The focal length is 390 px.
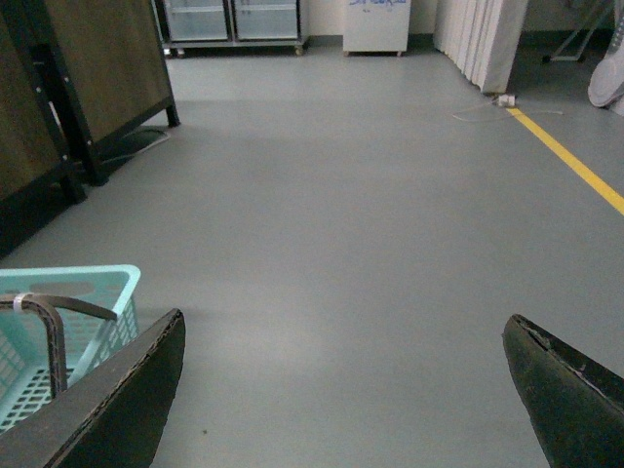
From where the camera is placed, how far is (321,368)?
2.353ft

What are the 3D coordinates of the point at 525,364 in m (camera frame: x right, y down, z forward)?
(0.050, 0.029, 0.090)

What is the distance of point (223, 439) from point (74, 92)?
1.109 meters

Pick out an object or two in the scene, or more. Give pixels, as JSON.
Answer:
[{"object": "basket", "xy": [98, 292]}]

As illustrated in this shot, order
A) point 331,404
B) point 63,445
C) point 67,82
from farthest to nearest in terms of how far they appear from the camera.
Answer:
point 67,82 → point 331,404 → point 63,445

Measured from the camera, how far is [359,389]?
26.64 inches

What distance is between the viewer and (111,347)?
54.9cm

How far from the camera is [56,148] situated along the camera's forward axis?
113.9cm

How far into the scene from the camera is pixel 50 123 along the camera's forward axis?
1111mm

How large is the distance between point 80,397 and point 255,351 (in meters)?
0.713

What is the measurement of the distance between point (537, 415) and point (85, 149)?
1.423 m

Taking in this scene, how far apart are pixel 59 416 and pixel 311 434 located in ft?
2.038

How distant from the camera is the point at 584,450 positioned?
0.075m

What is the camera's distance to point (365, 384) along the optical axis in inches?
26.90

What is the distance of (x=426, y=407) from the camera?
25.39 inches

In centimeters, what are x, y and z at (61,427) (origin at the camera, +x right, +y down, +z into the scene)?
(-4.0, 3.0, 6.2)

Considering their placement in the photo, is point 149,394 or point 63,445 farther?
point 149,394

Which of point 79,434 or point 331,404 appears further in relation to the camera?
point 331,404
